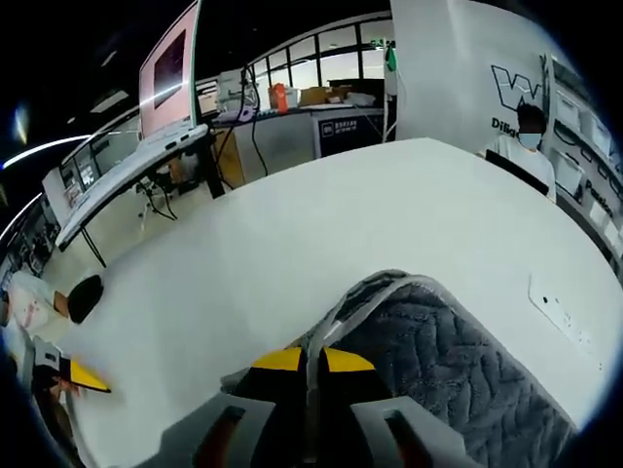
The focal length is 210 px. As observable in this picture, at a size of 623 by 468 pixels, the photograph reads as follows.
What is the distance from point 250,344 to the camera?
0.146m

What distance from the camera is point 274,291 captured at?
183 millimetres

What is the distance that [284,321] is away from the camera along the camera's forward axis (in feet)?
0.523

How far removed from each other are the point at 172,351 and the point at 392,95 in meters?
2.342

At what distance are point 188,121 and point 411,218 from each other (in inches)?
13.26

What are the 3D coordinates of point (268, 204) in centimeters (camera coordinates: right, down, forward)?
(-6.8, -7.0, 29.9)

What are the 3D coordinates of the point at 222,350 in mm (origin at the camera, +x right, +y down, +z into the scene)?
(-75, 82, 142)

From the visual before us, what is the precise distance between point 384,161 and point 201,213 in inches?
15.06

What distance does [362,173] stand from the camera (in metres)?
0.354

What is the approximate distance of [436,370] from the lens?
9.5 cm

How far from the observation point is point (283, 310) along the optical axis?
167mm

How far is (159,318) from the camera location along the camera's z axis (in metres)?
0.165

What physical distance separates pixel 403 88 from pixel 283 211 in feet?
7.648

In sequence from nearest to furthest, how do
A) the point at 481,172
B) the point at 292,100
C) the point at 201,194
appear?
the point at 481,172 < the point at 292,100 < the point at 201,194

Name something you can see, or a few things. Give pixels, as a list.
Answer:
- monitor (170, 83)
- grey towel (448, 380)
- power strip (560, 311)
- seated person (530, 146)

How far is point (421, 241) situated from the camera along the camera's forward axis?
210 millimetres

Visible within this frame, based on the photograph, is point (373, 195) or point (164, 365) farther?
point (373, 195)

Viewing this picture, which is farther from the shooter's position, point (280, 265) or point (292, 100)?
point (292, 100)
